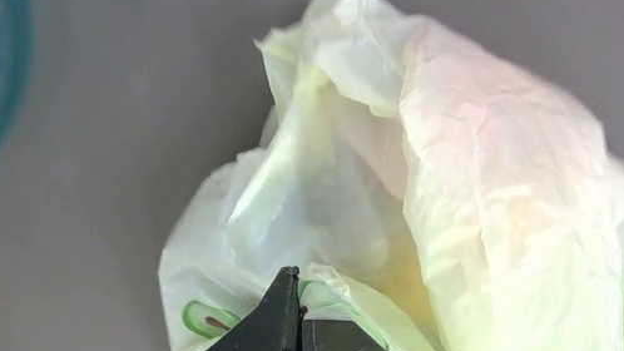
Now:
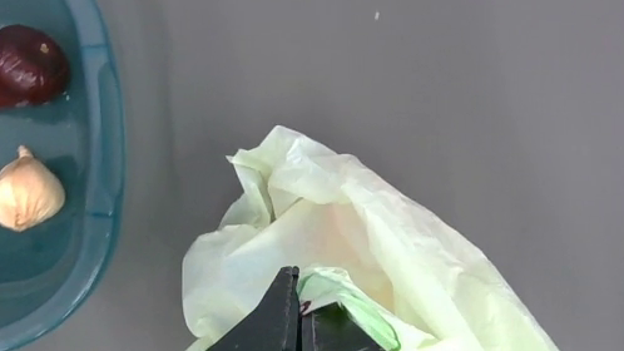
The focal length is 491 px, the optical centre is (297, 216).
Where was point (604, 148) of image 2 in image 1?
out of view
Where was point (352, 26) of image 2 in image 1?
out of view
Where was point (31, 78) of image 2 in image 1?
out of view
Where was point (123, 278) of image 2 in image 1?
[80, 119]
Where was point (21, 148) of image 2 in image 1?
out of view
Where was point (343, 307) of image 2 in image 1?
moved
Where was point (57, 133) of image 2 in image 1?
out of view
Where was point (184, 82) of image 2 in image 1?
out of view
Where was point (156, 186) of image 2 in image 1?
out of view
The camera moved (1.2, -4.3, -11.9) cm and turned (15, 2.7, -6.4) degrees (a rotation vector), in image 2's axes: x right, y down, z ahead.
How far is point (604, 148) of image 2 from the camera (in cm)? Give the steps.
Same point in image 1: out of view, so can't triangulate
Estimated depth ≈ 45.9 cm
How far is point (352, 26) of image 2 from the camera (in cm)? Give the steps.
Same point in image 1: out of view, so can't triangulate
Estimated depth ≈ 41.2 cm
